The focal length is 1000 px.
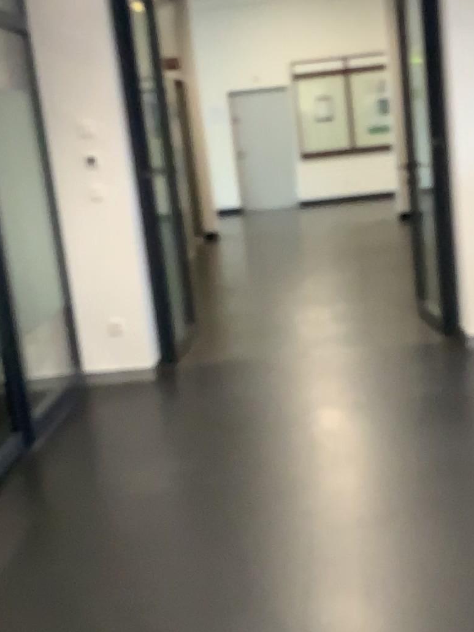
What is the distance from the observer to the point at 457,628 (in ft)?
8.95

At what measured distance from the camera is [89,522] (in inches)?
152

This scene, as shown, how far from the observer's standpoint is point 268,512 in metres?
3.72

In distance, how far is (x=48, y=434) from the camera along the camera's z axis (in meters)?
4.96

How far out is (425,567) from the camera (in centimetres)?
311

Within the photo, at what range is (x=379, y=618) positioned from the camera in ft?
9.29

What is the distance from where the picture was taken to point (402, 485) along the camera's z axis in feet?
12.5
